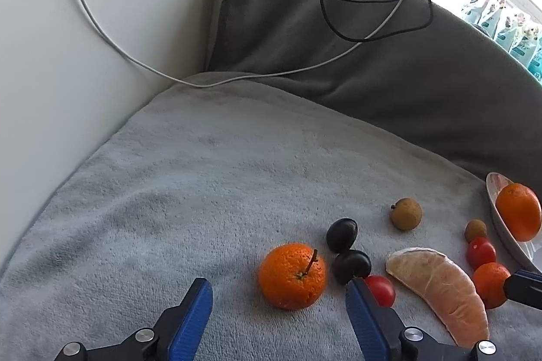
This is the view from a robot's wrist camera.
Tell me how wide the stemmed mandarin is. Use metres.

Approximately 0.036 meters

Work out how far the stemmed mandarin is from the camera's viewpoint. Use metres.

Approximately 0.130 meters

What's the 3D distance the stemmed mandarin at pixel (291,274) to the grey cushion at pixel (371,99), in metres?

Approximately 0.292 meters

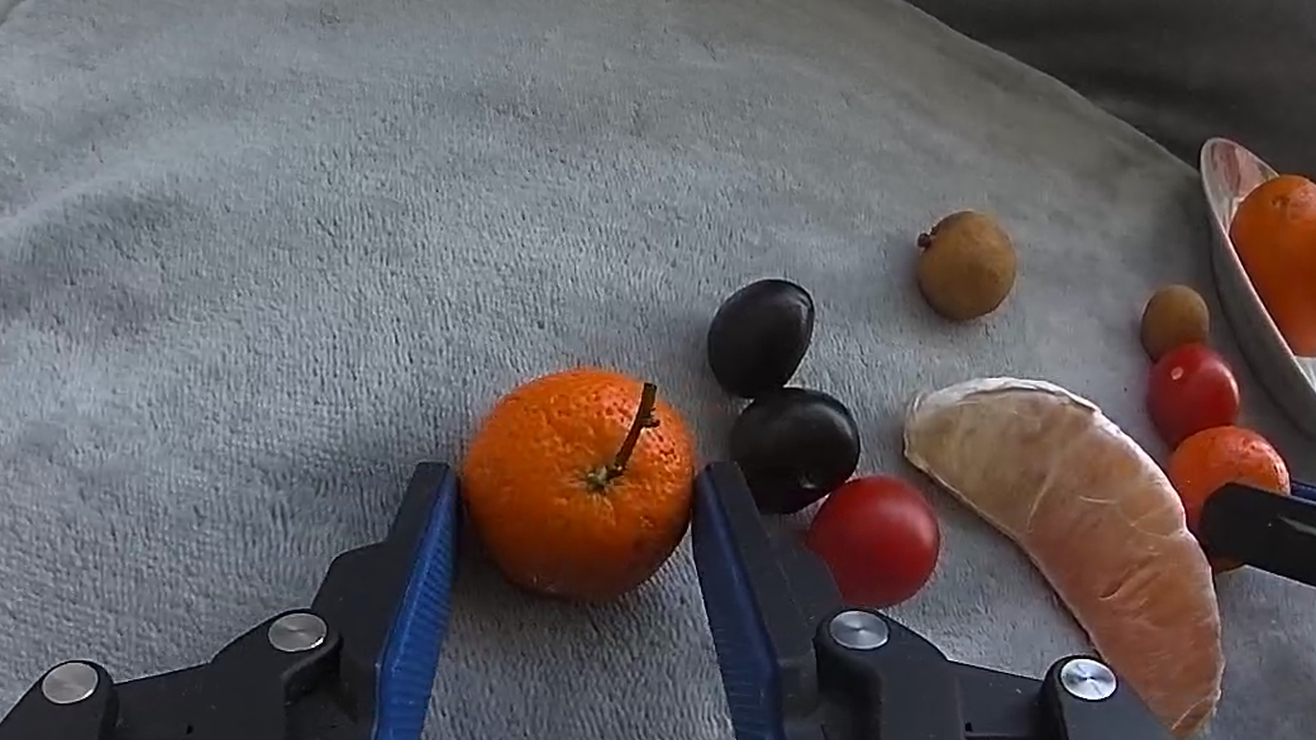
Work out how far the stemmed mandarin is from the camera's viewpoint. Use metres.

Approximately 0.108 meters

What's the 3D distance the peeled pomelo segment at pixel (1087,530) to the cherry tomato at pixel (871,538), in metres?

Approximately 0.065 meters

